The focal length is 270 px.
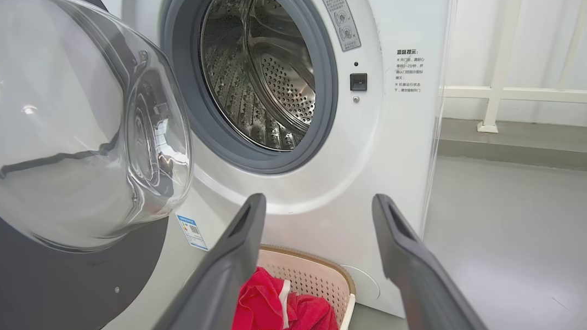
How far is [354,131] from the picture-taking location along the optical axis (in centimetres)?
35.6

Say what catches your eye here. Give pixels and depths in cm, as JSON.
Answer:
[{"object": "white railing", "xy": [563, 97], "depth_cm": 79.8}]

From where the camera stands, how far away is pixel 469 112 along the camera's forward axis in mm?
982

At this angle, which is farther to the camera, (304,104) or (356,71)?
(304,104)

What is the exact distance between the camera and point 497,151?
0.871 metres

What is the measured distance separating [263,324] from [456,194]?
2.180 ft

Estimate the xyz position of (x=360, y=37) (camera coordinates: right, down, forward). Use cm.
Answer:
(7.5, -14.4, 29.4)

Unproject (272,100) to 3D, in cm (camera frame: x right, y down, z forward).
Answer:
(-5.7, -17.8, 73.6)

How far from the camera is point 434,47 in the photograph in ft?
0.826

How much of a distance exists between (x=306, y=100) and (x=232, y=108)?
209 mm

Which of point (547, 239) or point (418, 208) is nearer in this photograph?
point (418, 208)

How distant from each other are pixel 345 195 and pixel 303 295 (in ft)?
0.647

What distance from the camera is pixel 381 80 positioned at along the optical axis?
0.299 m

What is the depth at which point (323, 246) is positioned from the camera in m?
0.471

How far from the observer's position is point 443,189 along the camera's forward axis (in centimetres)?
80.2

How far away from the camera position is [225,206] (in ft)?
1.815

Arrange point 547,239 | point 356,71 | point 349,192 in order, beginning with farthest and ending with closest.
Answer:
point 547,239
point 349,192
point 356,71

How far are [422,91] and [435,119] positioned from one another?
3.7 cm
